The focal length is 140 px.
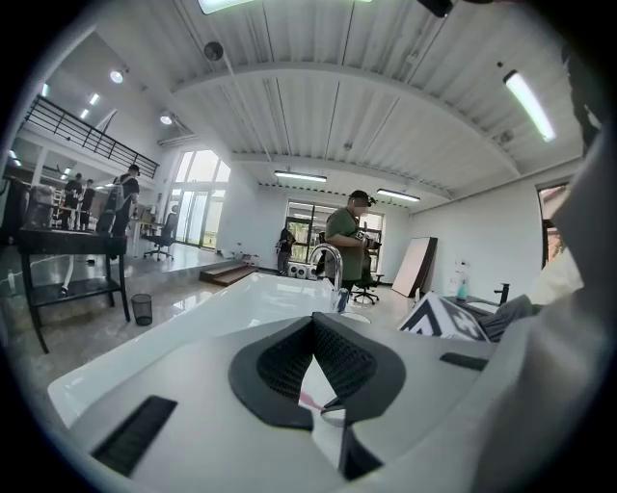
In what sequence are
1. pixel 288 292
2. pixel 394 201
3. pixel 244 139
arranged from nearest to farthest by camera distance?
pixel 288 292 < pixel 244 139 < pixel 394 201

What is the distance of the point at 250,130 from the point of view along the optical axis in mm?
1949

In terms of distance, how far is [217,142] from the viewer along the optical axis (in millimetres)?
2087

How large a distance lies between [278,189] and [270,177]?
1.969 ft

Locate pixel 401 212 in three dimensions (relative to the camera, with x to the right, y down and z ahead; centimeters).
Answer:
(306.4, -110.6, 435.2)

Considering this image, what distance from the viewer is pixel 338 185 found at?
12.592ft

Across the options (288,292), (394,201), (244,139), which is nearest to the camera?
(288,292)

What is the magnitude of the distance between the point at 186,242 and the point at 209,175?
2.618m

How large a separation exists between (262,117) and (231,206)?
130.24 inches

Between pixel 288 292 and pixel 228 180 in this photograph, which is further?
pixel 228 180

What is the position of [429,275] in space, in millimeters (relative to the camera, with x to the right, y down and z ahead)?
(3316, 856, 3335)

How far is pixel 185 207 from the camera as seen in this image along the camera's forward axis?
4.421 metres

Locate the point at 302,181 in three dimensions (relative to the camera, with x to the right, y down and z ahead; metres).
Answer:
(-0.222, -1.816, 3.931)

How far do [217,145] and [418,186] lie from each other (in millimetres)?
4221

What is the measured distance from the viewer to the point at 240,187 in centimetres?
434.5

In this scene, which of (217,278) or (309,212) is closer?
(217,278)

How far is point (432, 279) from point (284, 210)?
15.599 ft

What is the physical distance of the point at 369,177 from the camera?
277.0 cm

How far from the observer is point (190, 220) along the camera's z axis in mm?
4465

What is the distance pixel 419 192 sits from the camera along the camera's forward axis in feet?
9.946

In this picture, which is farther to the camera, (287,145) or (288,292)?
(287,145)

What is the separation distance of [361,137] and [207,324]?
8.783 feet

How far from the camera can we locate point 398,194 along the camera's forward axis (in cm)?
282.0
